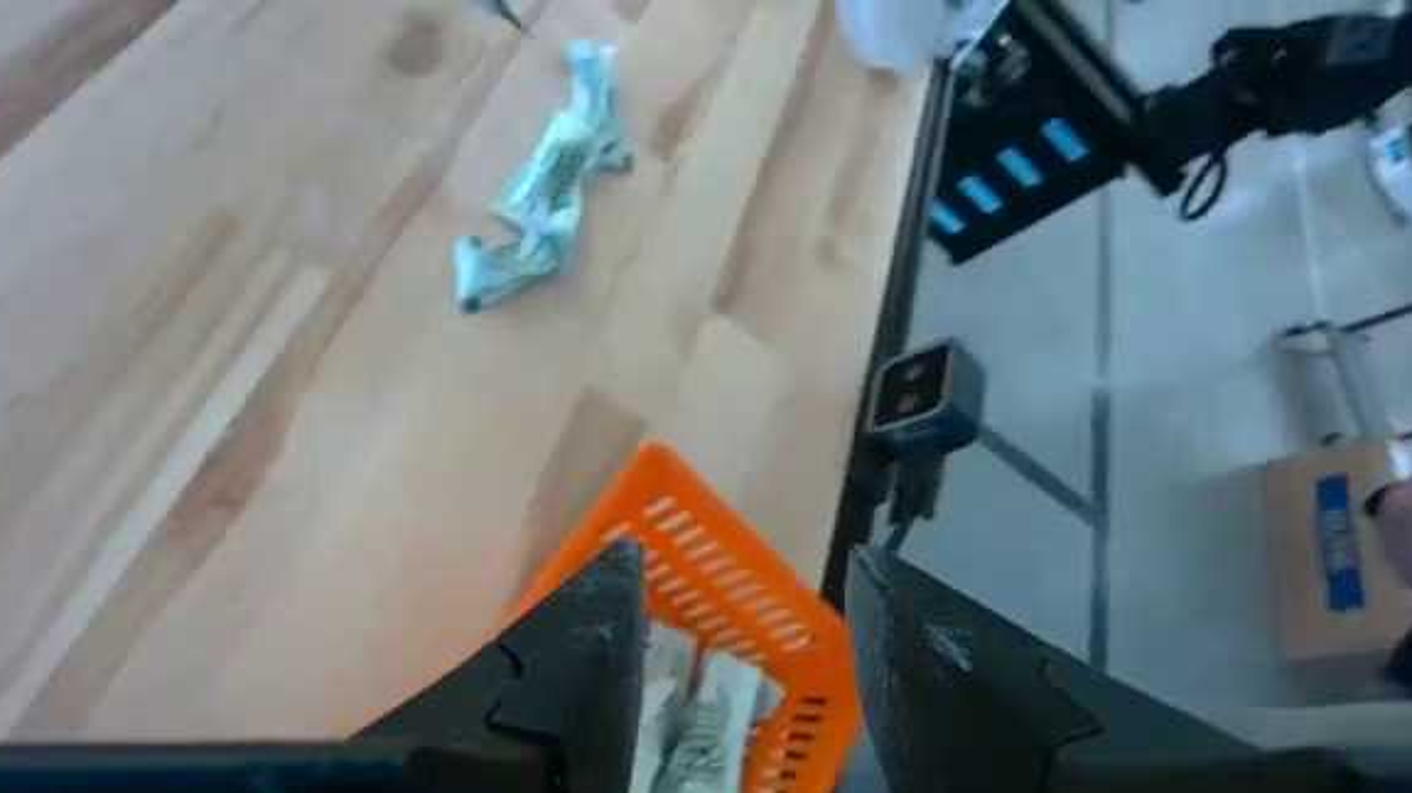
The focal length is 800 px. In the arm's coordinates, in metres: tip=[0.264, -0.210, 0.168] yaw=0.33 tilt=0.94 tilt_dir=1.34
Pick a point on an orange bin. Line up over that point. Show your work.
Orange bin: pixel (723, 590)
Spot straight below the gripper: (381, 697)
Error right in the image ≈ 0.098 m
Error up in the image ≈ 0.038 m
Image right, in the arm's axes = (cos(yaw), sin(yaw)) = (cos(0.33), sin(0.33)) = (0.946, 0.324)
Image up, in the arm's axes = (-sin(yaw), cos(yaw)) = (-0.324, 0.946)
Move = error right × image right + error up × image up = 0.098 × (0.946, 0.324) + 0.038 × (-0.324, 0.946) = (0.080, 0.068) m
New position = tip + move = (0.264, -0.210) + (0.080, 0.068) = (0.344, -0.142) m
Distance to move = √(0.080² + 0.068²) = 0.105 m
Lined up to begin with (within 0.02 m)? 0.105 ≥ 0.02, so no
